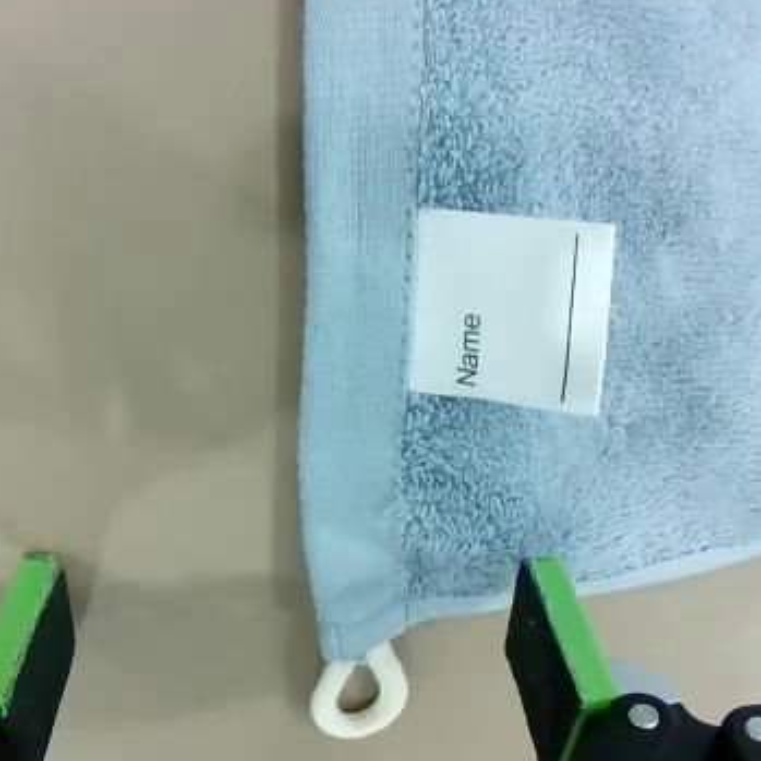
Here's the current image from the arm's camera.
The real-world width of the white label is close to 1.3 inches.
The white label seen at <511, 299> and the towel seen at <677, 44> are 2.3 inches apart.
